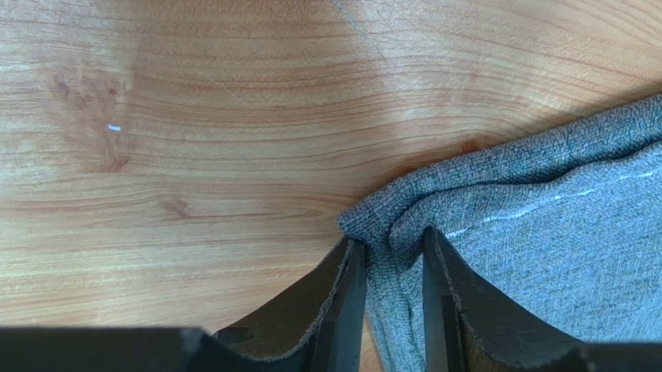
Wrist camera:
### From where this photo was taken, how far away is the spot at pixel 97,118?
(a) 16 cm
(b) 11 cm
(b)

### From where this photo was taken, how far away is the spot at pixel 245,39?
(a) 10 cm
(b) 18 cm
(a)

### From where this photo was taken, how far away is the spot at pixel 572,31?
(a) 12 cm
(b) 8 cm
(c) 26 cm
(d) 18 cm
(a)

